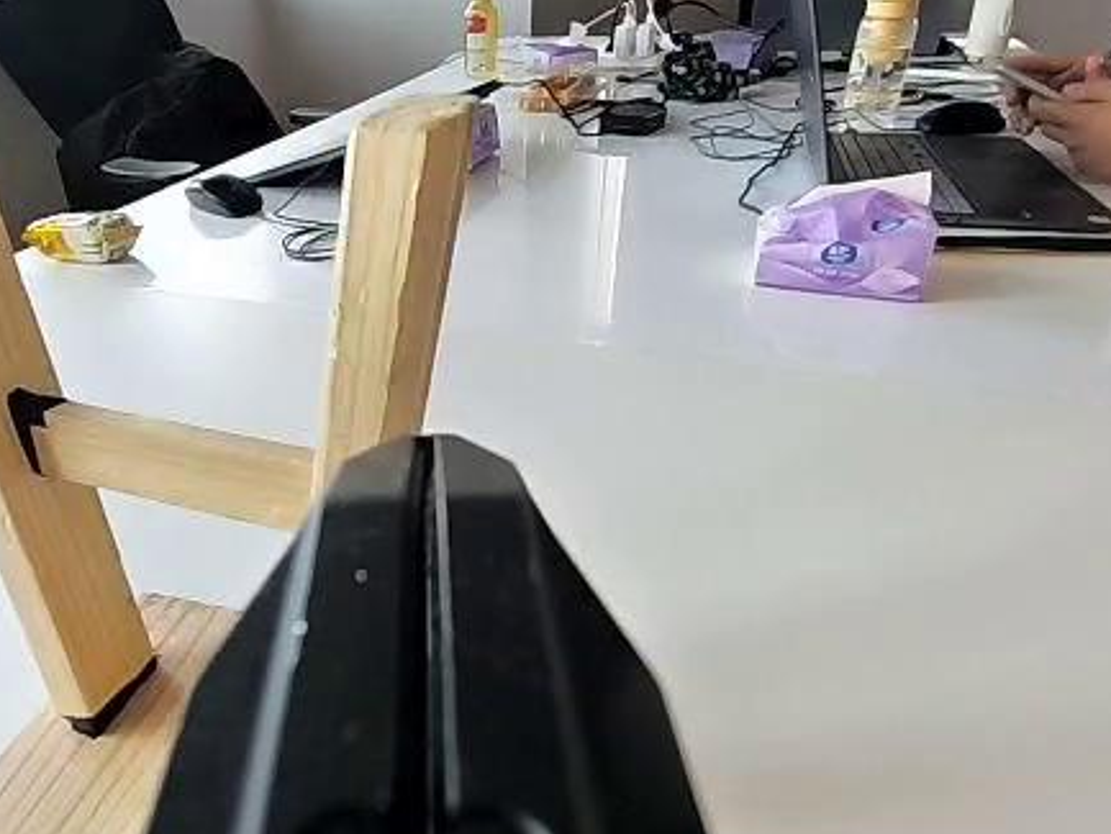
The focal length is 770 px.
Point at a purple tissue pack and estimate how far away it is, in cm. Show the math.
Position in the image: (863, 237)
Opposite edges: (842, 293), (852, 186)
Span in pixels = √((852 − 842)² + (293 − 186)²) = 107 px
True span ≈ 8.3 cm
Distance = focal length × true span / span in pixels = 770 × 8.3 / 107 = 59.7 cm
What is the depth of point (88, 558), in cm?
26.9
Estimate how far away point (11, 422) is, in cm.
23.9
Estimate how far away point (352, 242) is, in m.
0.166
